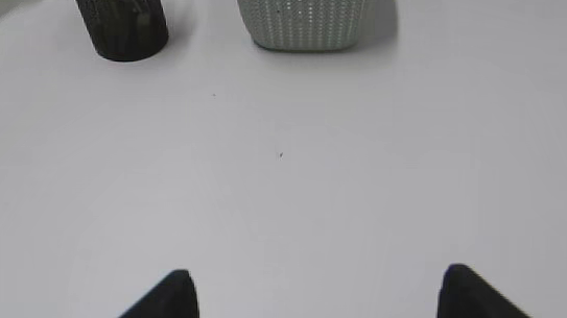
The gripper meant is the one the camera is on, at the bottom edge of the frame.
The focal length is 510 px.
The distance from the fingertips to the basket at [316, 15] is 0.428 m.
